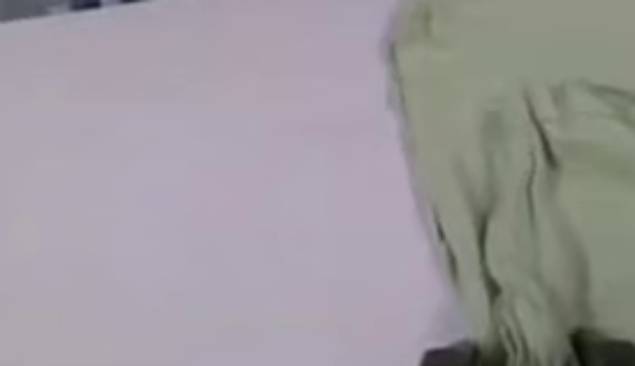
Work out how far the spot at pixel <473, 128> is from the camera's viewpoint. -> Its depth is about 33 cm.
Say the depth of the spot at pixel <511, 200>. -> About 28 cm.
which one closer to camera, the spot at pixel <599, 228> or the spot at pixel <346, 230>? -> I'd say the spot at pixel <599, 228>.
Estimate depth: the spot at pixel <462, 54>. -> 38 cm from the camera.
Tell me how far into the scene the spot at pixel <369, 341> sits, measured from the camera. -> Roughly 25 cm from the viewpoint.
